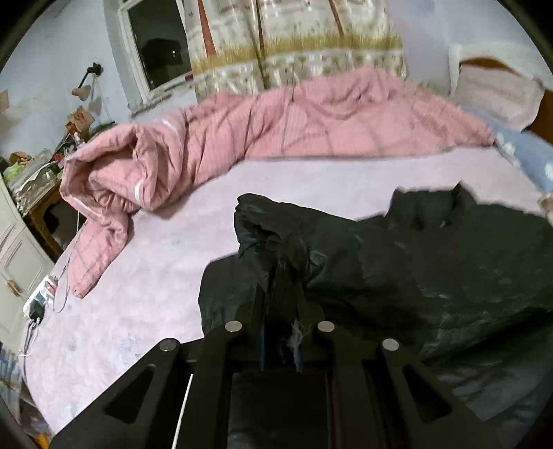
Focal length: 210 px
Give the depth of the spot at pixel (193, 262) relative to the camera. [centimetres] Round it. Estimated at 31 centimetres.
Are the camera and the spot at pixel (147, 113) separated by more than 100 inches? No.
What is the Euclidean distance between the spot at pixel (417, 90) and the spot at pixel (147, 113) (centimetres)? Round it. Straight line: 151 centimetres.
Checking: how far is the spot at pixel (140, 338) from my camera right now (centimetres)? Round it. About 22 centimetres.
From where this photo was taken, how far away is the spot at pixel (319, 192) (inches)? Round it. Close to 15 inches.
